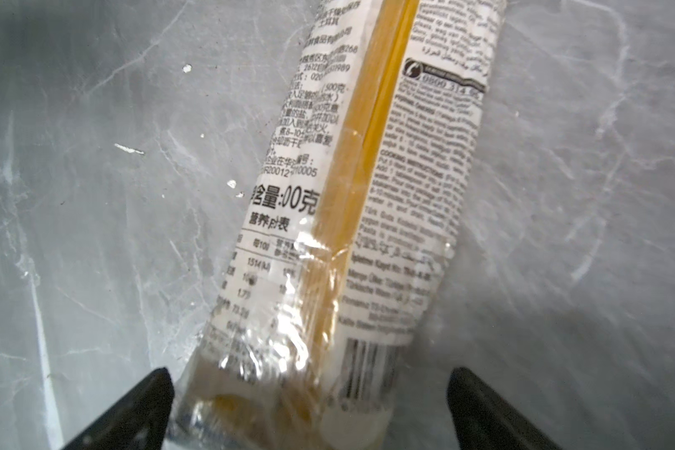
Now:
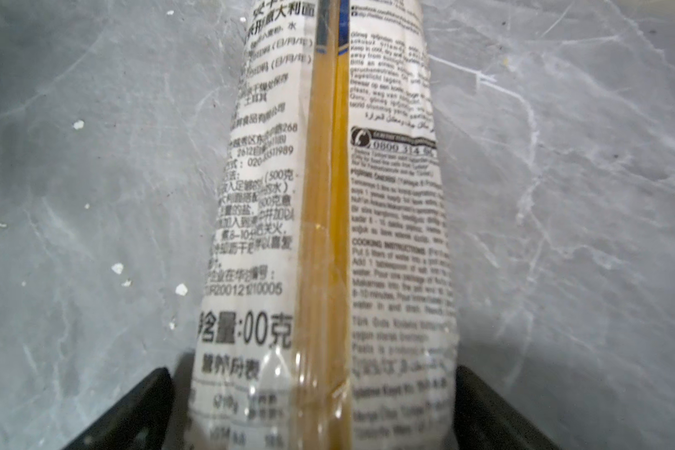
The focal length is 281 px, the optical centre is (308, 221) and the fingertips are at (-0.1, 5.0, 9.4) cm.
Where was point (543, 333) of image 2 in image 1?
[615, 236]
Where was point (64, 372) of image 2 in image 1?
[201, 259]
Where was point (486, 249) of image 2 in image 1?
[561, 163]
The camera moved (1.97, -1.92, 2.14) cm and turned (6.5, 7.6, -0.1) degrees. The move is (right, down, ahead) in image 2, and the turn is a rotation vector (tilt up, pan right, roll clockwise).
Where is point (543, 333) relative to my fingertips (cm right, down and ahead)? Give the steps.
Same point in image 1: (615, 236)
Lens distortion: small, but non-square pixels can throw off triangulation
Depth by eye ≈ 10.3 cm
Right of the camera ≈ 8.6 cm
Down from the camera ≈ 3.9 cm
From the fingertips = (right, down, depth) − fingertips = (8.6, 3.9, 10.3) − (-0.1, 5.0, 9.4) = (8.7, -1.1, 0.9) cm
Between the fingers? no
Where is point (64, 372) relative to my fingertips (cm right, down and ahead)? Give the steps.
Same point in image 1: (201, 259)
Lens distortion: small
Without the rotation = (201, 259) rotated by (-6.5, -7.6, 0.1) degrees = (152, 295)
Disparity in x = 152 − 64 = 88 px
Pixels from centre = 152 − 308 = -156 px
Depth = (focal length × move right − pixels from centre × move ahead) / disparity = (281 × 1.97 − (-156) × 2.14) / 88 = (553.57 − (-333.84)) / 88 = 887.41 / 88 = 10.1 cm
Right of the camera ≈ -8.8 cm
Down from the camera ≈ 5.1 cm
From the fingertips = (right, down, depth) − fingertips = (-8.8, 5.1, 10.1) − (-0.1, 5.0, 9.4) = (-8.7, 0.1, 0.7) cm
Between the fingers? no
